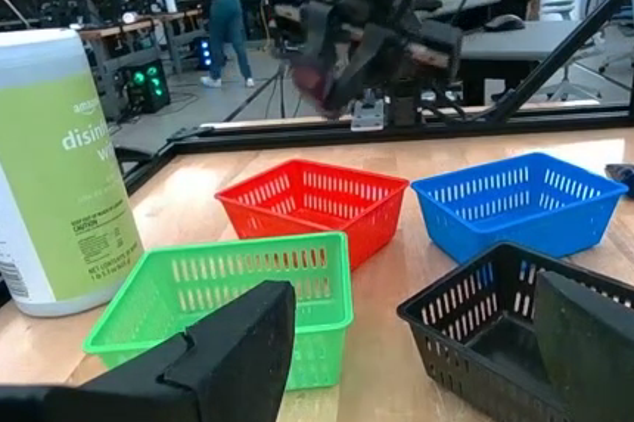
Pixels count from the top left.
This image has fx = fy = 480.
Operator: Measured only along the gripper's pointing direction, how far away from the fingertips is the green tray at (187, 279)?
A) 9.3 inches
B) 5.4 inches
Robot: A
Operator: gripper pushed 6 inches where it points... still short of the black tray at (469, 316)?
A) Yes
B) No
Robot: A
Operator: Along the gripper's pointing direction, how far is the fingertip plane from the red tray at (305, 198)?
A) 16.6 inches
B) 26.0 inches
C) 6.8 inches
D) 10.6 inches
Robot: A
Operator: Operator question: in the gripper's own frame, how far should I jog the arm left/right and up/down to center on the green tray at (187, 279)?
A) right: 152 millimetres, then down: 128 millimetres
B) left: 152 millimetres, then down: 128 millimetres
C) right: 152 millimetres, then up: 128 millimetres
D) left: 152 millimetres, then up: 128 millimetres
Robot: B
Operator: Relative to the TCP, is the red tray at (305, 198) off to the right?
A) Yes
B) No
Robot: B
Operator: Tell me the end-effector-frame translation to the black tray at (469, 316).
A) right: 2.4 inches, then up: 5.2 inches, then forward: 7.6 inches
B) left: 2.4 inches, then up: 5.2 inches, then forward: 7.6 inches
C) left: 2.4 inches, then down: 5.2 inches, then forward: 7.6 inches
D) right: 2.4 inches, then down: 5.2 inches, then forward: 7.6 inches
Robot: D
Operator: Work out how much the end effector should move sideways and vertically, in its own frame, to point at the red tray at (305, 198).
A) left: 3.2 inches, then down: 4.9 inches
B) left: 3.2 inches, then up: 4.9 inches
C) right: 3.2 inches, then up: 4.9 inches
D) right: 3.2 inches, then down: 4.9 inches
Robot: A
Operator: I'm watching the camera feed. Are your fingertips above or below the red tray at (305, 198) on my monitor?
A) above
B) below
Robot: B
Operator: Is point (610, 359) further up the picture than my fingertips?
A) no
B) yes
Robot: A
